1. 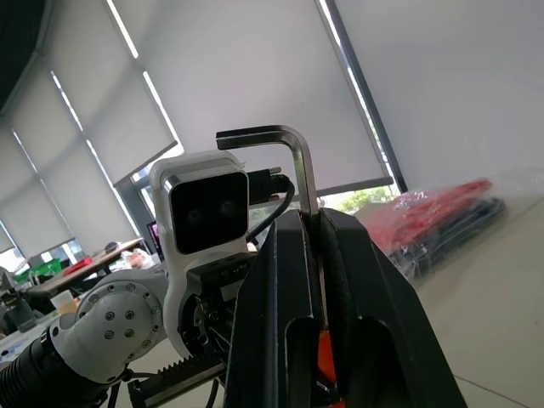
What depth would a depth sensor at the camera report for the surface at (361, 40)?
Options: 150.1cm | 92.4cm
92.4cm
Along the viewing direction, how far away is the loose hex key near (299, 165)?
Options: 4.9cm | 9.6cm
9.6cm
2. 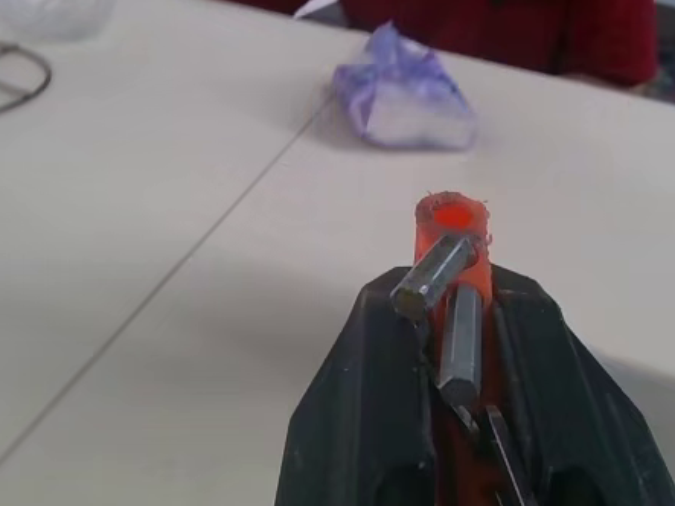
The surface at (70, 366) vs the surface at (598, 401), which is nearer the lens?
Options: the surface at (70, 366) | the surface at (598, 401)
the surface at (598, 401)
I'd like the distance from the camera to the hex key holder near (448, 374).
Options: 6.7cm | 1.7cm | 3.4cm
6.7cm
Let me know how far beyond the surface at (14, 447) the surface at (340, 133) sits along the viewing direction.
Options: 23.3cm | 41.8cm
23.3cm
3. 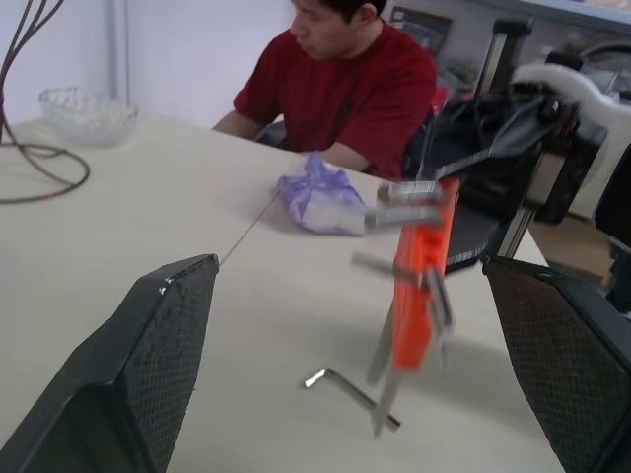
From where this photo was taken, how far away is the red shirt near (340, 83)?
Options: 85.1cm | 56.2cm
85.1cm
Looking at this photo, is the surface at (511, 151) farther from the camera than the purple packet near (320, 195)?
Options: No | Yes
No
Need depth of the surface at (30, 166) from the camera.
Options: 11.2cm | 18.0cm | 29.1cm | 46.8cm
46.8cm
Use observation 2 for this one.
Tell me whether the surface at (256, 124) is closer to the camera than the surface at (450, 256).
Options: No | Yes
No
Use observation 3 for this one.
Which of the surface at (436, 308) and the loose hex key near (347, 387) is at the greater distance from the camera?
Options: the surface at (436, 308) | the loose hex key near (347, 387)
the loose hex key near (347, 387)
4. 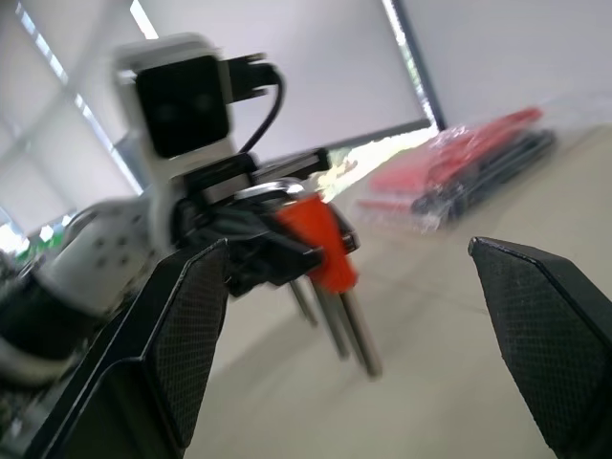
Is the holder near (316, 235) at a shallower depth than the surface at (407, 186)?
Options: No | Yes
Yes
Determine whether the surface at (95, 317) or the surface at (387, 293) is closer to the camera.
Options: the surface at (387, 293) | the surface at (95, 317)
the surface at (95, 317)
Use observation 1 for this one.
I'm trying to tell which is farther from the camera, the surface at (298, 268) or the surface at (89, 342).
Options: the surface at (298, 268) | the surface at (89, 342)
the surface at (89, 342)
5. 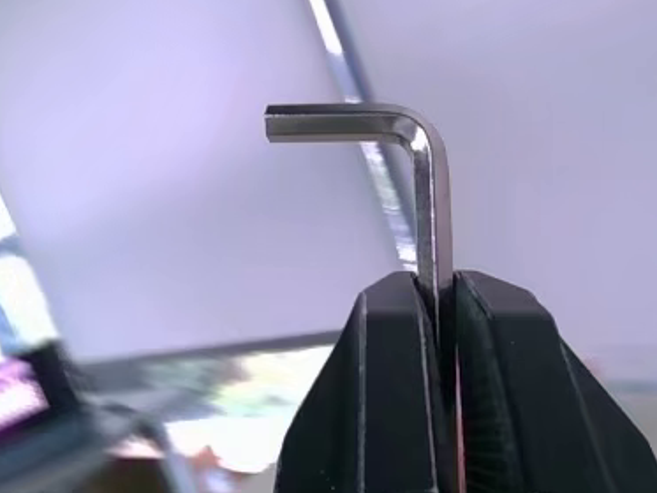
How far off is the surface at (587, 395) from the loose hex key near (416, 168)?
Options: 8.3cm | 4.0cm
4.0cm
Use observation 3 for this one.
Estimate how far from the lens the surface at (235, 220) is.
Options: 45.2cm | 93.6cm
45.2cm
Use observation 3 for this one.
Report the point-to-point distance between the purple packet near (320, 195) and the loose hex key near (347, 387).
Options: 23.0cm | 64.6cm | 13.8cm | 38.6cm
23.0cm
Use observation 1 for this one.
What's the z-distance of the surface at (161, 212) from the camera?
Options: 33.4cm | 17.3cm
17.3cm
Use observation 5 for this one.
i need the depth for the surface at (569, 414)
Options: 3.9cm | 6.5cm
6.5cm
